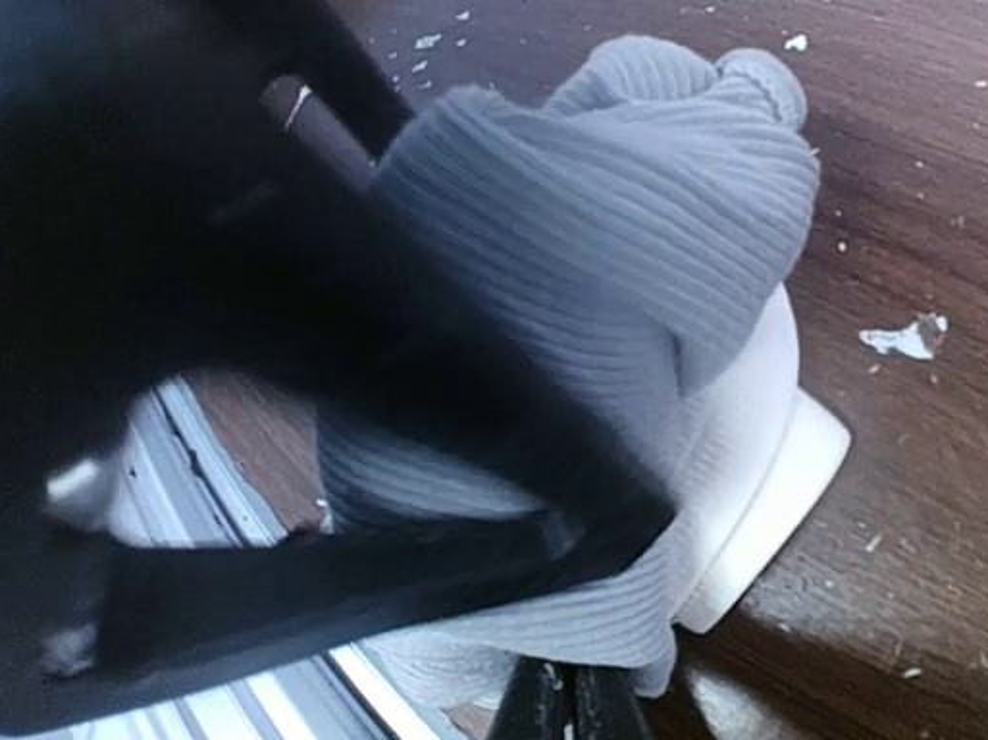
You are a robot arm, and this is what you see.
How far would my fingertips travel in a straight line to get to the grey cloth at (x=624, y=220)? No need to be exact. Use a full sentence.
Right now, the grey cloth at (x=624, y=220) is 3 inches from the gripper tips.

